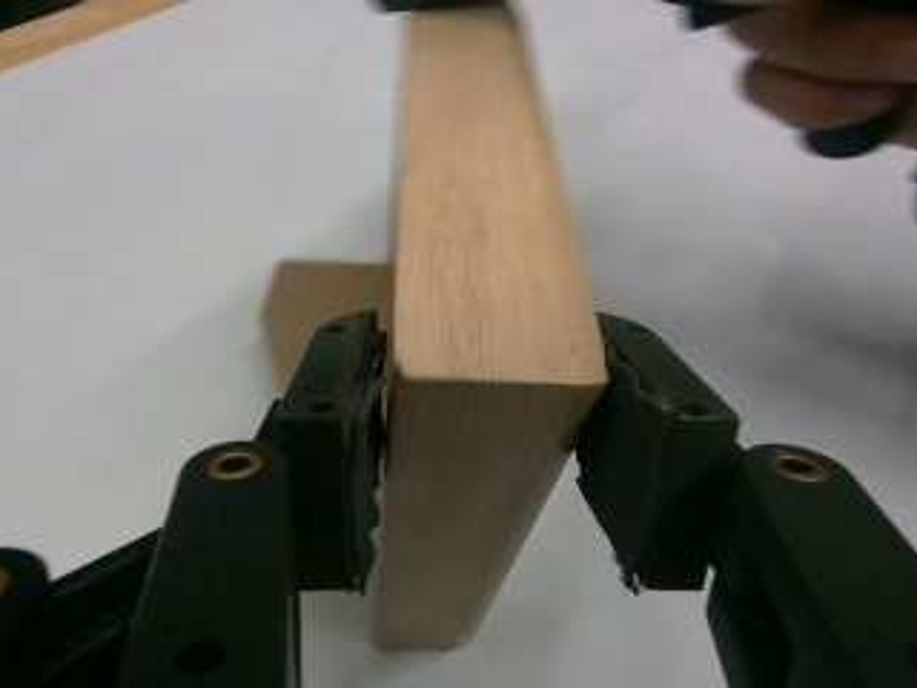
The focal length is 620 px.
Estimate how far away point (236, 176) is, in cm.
30.0
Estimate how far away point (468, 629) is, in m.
0.152
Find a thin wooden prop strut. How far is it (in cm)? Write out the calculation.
Pixel: (500, 374)
Endpoints: (393, 324), (597, 334)
Size in the image = √((597 - 393)² + (334 - 324)²) = 204 px
Actual size ≈ 2.5 cm
Depth = focal length · actual size / size in the image = 620 · 2.5 / 204 = 7.6 cm
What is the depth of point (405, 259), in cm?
8.2
